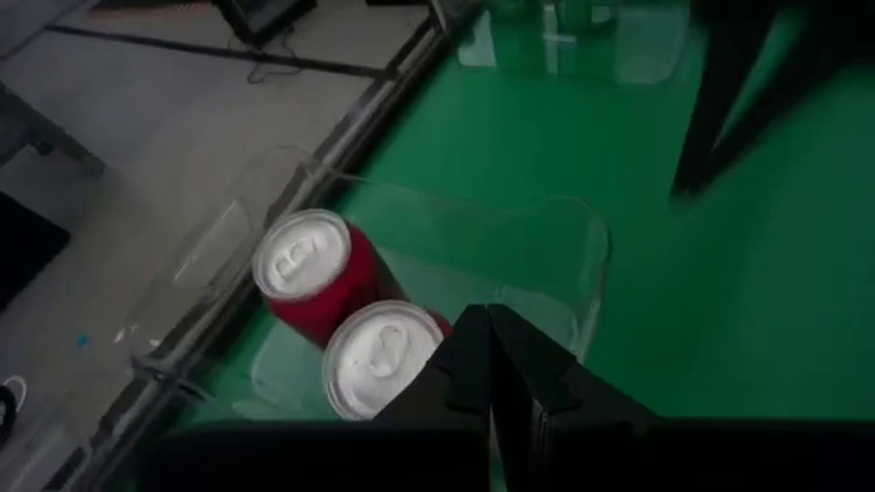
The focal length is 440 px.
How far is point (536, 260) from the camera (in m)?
0.34
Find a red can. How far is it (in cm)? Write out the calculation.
Location: (320, 271)
Edge pixels: (268, 307), (367, 239)
Apparent size = sqrt((367 - 268)**2 + (307 - 239)**2) = 120 px
Actual size ~ 6.3 cm
Distance = focal length * actual size / apparent size = 440 * 6.3 / 120 = 23.1 cm
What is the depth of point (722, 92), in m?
0.17
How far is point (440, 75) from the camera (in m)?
0.50
